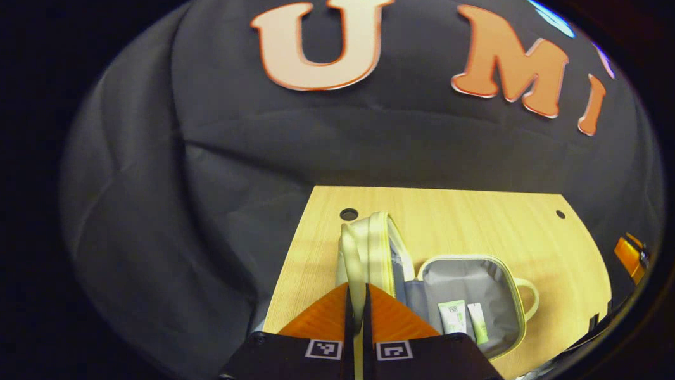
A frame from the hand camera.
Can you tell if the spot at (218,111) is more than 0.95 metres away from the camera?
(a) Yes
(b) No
(b)
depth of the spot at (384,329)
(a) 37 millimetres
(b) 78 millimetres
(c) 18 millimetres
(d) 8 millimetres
(b)
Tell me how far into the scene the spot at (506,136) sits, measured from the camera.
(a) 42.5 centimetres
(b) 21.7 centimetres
(a)
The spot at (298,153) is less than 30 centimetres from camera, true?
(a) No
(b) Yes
(a)
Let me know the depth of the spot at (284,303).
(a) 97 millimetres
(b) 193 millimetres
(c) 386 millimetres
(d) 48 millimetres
(c)
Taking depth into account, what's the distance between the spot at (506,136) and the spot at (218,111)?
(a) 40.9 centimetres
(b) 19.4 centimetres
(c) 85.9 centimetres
(c)
